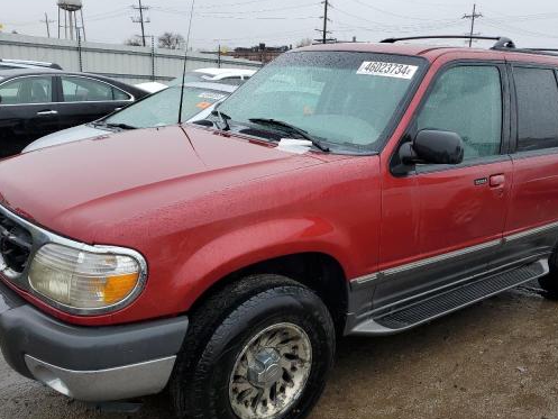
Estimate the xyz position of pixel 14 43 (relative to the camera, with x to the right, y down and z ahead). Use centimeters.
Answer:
(-957, -601, 2098)

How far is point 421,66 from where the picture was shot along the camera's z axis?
3.17 meters

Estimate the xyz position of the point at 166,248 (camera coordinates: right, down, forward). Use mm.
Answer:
(-432, 152, 2200)

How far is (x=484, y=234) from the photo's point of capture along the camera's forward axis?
3.49 m

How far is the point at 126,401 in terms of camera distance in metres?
2.51

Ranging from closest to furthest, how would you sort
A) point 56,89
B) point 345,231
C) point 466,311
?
point 345,231, point 466,311, point 56,89

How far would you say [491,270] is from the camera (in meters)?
3.76

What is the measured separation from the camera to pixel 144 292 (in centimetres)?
217

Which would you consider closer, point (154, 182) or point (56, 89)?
point (154, 182)

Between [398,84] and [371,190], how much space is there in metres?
0.72

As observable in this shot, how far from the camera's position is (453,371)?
3.50m

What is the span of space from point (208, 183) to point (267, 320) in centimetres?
65

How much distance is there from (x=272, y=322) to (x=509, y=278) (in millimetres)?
2189

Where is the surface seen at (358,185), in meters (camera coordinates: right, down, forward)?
(0.39, -0.12, 2.76)

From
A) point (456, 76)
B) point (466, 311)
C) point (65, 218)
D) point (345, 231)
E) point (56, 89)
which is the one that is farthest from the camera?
point (56, 89)

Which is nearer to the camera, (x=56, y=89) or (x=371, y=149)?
(x=371, y=149)

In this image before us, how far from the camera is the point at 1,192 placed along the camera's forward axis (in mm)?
2666

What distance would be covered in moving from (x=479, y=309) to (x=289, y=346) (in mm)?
2392

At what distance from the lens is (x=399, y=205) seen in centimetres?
293

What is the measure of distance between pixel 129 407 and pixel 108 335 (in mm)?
475

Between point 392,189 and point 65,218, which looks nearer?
point 65,218

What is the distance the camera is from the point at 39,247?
88.1 inches

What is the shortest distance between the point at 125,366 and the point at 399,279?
1.57 m
